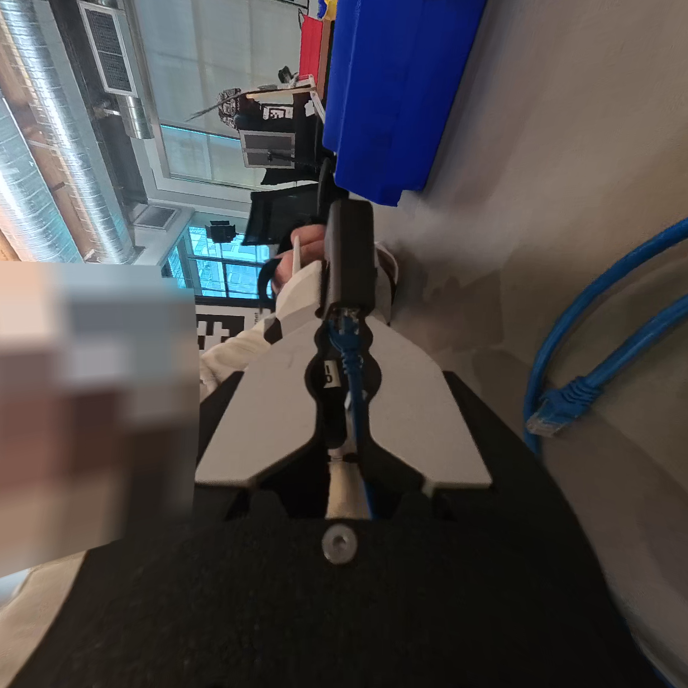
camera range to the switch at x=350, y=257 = 13 centimeters
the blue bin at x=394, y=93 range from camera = 26 centimeters
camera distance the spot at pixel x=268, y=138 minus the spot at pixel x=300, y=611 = 159 centimeters
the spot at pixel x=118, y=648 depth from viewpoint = 4 centimeters
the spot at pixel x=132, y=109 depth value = 349 centimeters
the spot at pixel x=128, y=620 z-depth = 4 centimeters
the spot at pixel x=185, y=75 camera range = 392 centimeters
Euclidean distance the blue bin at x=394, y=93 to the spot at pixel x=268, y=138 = 174 centimeters
